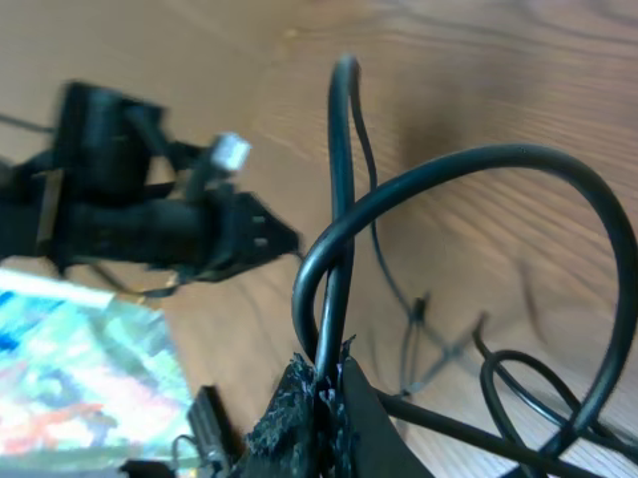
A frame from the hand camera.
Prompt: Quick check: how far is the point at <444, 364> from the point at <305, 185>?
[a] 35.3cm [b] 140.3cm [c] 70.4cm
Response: a

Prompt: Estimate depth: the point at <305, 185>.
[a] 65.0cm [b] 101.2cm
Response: a

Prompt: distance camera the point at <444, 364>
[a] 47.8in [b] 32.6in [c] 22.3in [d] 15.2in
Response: d

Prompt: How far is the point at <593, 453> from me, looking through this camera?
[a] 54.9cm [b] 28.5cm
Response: b

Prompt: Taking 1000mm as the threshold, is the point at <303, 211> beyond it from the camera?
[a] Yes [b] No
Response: b

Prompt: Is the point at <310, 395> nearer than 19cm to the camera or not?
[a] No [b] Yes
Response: b

